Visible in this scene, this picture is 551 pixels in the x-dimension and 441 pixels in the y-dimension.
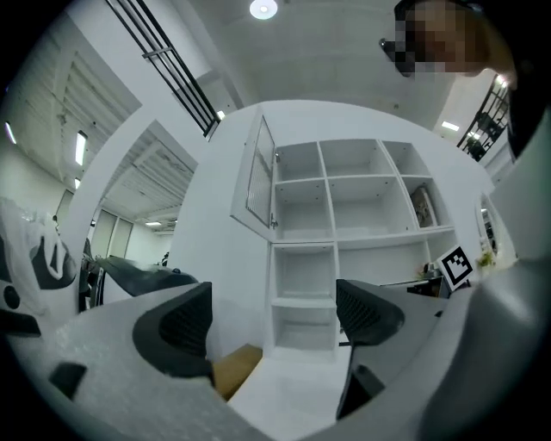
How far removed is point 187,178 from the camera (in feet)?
6.662

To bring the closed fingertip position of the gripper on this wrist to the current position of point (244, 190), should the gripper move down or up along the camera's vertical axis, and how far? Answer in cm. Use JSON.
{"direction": "up", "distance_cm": 13.7}

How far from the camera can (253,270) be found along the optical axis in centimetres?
80.0

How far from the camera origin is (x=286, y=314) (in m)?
0.628

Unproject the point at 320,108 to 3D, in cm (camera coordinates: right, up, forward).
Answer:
(58.7, 143.8, 133.5)

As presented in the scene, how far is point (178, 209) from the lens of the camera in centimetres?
318.1

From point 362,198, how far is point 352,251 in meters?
0.353

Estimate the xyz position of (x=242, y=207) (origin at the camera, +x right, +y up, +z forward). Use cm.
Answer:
(-9.1, 3.4, 34.9)

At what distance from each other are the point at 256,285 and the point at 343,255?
0.564 meters

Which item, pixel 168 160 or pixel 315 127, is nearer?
pixel 315 127

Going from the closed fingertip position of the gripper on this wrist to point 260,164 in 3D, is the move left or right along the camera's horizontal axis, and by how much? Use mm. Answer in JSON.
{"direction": "left", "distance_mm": 71}

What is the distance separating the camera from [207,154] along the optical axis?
1550 millimetres

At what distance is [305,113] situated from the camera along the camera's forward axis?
1356 mm

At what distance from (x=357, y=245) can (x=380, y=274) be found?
26.6 cm

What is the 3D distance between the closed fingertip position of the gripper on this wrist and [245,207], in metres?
0.290

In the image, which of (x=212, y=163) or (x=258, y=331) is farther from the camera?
(x=212, y=163)

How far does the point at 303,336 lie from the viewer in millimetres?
555

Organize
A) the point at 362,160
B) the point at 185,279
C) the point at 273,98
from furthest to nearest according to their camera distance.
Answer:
the point at 273,98 → the point at 362,160 → the point at 185,279

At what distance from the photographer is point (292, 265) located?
74.2cm

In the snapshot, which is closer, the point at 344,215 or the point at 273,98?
the point at 344,215

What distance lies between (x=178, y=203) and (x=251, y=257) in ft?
10.434

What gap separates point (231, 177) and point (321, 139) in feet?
3.102

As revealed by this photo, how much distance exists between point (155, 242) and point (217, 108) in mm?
5717

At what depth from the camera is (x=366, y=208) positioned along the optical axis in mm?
747

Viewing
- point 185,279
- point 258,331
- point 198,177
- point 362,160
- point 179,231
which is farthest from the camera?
point 198,177

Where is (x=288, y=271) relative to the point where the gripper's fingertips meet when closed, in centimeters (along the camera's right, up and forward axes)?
(7.1, -25.7, 62.4)

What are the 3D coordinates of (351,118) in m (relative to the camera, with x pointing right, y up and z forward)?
(0.871, 1.157, 1.135)
